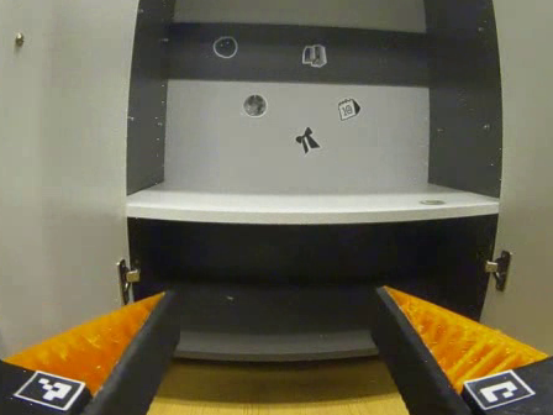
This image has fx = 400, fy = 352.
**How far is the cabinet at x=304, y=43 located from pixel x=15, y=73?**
541 mm

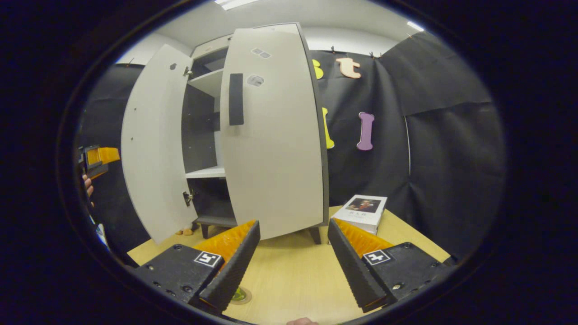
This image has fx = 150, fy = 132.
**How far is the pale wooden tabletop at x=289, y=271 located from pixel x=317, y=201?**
268 mm

